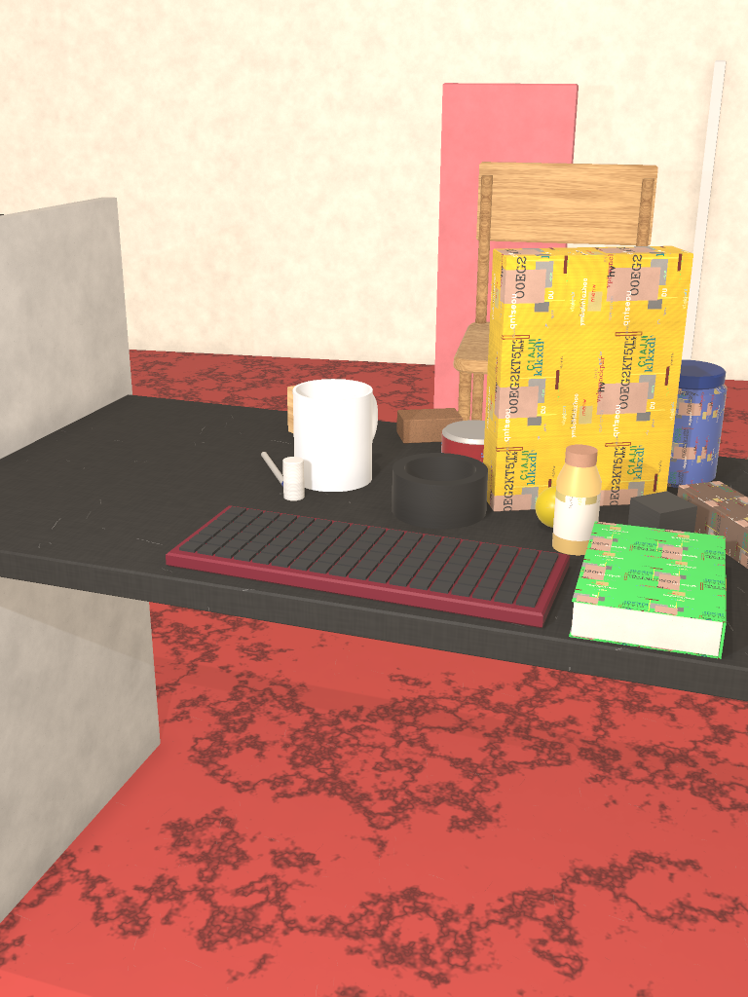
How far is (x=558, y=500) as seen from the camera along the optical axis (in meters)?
1.030

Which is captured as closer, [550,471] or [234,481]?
[550,471]

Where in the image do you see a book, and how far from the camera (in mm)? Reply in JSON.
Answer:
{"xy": [653, 590], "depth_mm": 891}

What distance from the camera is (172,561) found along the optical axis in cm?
100.3

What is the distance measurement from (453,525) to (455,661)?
991 mm

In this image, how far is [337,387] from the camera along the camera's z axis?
48.65 inches

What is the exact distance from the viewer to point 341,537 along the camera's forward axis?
103.2cm

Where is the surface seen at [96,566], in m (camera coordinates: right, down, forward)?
(-0.262, 0.064, 1.009)

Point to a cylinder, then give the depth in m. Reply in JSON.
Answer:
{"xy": [293, 478], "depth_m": 1.155}

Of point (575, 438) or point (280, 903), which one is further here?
point (280, 903)

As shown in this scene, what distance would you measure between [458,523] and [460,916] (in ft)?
2.043

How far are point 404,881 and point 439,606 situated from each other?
711 millimetres

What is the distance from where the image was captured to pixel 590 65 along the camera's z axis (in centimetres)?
367.2

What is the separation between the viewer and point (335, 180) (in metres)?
3.965

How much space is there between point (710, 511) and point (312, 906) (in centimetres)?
77.7

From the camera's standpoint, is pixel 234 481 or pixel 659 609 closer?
pixel 659 609

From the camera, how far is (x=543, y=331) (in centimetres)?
107.3

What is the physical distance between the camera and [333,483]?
1.187 metres

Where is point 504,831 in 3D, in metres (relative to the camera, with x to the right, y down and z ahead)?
(0.194, 0.494, 1.580)
